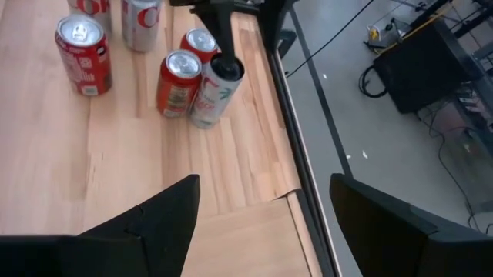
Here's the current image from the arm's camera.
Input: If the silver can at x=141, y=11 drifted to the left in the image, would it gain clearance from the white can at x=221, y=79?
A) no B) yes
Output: B
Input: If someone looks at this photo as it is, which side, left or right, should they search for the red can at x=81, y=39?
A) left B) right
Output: A
